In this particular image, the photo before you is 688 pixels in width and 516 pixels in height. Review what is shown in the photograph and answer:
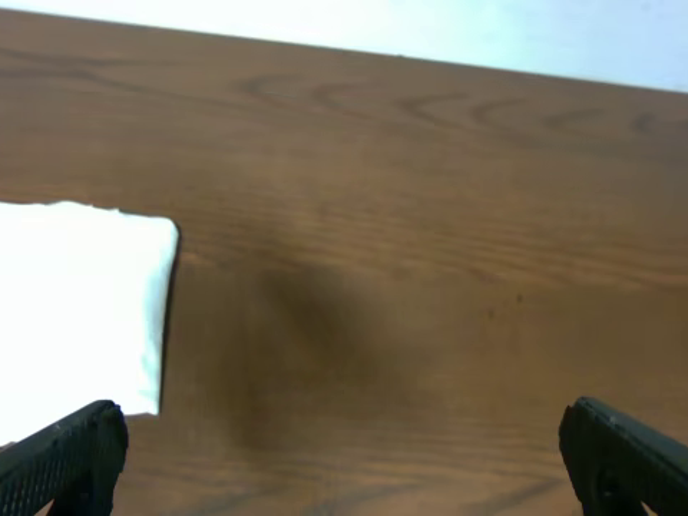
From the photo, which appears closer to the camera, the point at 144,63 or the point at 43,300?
the point at 43,300

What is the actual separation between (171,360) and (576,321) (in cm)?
37.0

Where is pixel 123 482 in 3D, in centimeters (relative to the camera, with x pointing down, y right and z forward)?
(15.5, -15.2, 31.9)

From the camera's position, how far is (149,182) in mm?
456

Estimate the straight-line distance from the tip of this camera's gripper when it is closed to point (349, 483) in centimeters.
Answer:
27.9

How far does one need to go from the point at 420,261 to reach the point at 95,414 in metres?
0.390

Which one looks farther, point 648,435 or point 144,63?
point 144,63

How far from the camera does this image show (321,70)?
1.929 ft

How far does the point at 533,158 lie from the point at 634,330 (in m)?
0.227

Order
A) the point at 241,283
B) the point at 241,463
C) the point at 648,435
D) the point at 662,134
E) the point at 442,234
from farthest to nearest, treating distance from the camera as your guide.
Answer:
the point at 662,134 → the point at 442,234 → the point at 241,283 → the point at 241,463 → the point at 648,435

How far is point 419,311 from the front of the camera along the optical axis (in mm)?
426

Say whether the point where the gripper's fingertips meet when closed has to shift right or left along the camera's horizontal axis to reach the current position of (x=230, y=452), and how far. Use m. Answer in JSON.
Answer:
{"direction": "left", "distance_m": 0.083}

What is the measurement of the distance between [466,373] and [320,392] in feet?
0.419

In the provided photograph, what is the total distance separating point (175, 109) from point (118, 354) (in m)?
0.296

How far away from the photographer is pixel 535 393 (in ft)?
1.314

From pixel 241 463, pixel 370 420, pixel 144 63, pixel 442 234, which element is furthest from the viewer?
pixel 144 63

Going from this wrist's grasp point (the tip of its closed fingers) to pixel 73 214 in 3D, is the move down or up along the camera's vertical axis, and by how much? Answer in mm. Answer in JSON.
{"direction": "up", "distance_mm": 71}

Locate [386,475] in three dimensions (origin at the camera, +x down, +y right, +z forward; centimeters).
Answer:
(16.3, 3.2, 34.8)

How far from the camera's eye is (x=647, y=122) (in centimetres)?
63.7

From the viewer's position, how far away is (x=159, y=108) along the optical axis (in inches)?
20.18

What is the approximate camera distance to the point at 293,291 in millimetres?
417

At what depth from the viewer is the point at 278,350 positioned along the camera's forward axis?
386 millimetres

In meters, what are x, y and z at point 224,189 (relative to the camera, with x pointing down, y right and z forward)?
(-0.068, -0.120, 0.466)

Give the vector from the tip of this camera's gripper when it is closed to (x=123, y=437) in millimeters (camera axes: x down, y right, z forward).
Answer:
(3, -45, 0)

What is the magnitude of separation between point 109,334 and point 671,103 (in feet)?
2.570

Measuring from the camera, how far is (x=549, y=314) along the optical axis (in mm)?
446

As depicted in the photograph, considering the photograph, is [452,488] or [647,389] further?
[647,389]
